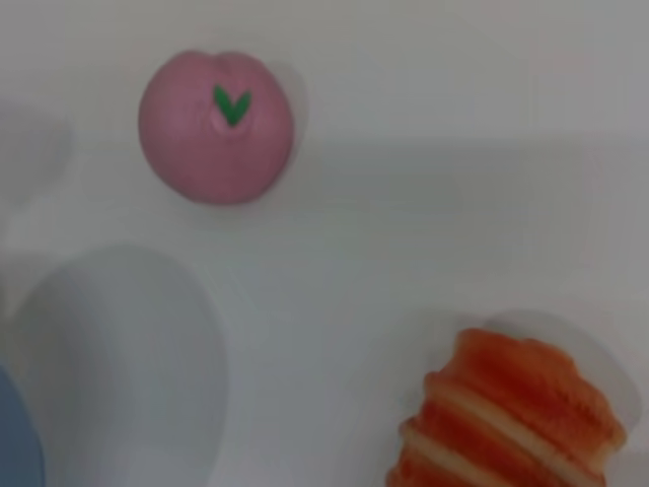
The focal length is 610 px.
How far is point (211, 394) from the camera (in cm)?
25.8
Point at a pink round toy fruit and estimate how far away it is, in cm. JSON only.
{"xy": [215, 112], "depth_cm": 24.2}
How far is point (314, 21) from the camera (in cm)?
28.7
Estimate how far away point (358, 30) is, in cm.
27.6
